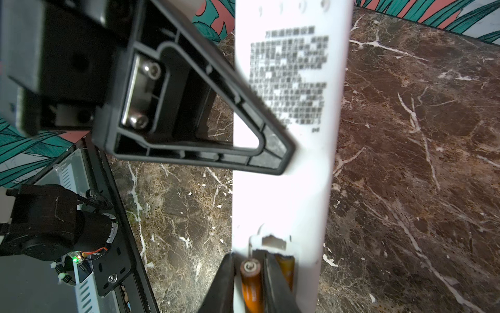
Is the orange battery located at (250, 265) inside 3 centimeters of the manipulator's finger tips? yes
